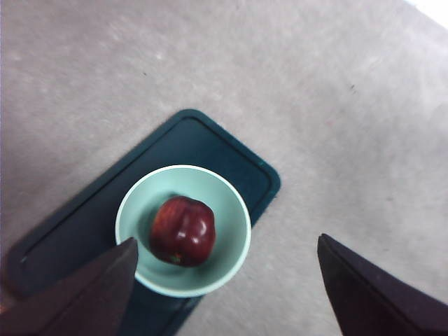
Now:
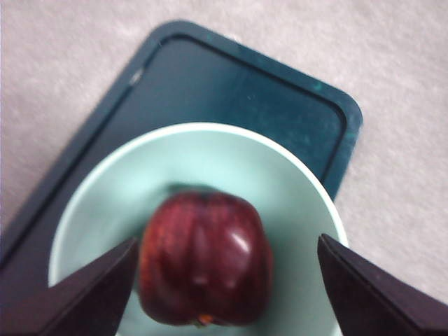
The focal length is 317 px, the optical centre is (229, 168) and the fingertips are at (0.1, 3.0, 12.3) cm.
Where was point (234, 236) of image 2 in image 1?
[201, 220]
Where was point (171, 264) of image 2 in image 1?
[171, 224]
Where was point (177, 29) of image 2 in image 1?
[192, 113]
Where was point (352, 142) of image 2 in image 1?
[271, 196]
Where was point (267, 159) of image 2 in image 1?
[224, 190]
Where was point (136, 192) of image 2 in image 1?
[156, 193]
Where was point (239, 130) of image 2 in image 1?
[214, 173]
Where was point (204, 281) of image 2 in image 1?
[183, 236]
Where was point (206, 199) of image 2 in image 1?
[192, 201]
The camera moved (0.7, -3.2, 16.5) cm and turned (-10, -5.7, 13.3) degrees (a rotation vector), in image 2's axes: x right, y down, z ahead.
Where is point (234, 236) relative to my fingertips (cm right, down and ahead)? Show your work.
Same point in image 1: (201, 220)
Lens distortion: small
Without the rotation = (201, 220) rotated by (10, 5.7, -13.3) degrees = (239, 166)
Parallax in y = 166 - 236 = -70 px
Pixels from centre = 166 - 168 = -2 px
Depth = (focal length × move down - pixels from centre × move ahead) / parallax = (317 × (-3.2) - (-2) × 16.5) / (-70) = (-1014.4 - (-33)) / (-70) = -981.4 / (-70) = 14.0 cm
Right of the camera = (x - centre x) × depth / focal length = (234 - 229) × 14.0 / 317 = 0.2 cm
Down from the camera = (y - centre y) × depth / focal length = (236 - 168) × 14.0 / 317 = 3.0 cm
From the fingertips = (right, down, depth) - fingertips = (0.2, 3.0, 14.0) - (0.1, 3.0, 12.3) = (0.1, 0.0, 1.7) cm
Is that point where the fingertips would close? no
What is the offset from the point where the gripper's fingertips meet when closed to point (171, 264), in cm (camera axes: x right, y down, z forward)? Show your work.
Same point in image 1: (171, 224)
Lens distortion: small
Without the rotation = (171, 224) rotated by (10, 5.7, -13.3) degrees = (211, 176)
Parallax in y = 176 - 264 = -88 px
Pixels from centre = 176 - 168 = 8 px
Depth = (focal length × move down - pixels from centre × move ahead) / parallax = (317 × (-3.2) - 8 × 16.5) / (-88) = (-1014.4 - 132) / (-88) = -1146.4 / (-88) = 13.0 cm
Right of the camera = (x - centre x) × depth / focal length = (171 - 229) × 13.0 / 317 = -2.4 cm
Down from the camera = (y - centre y) × depth / focal length = (264 - 168) × 13.0 / 317 = 3.9 cm
From the fingertips = (right, down, depth) - fingertips = (-2.4, 3.9, 13.0) - (0.1, 3.0, 12.3) = (-2.5, 0.9, 0.7) cm
Is that point where the fingertips would close? maybe
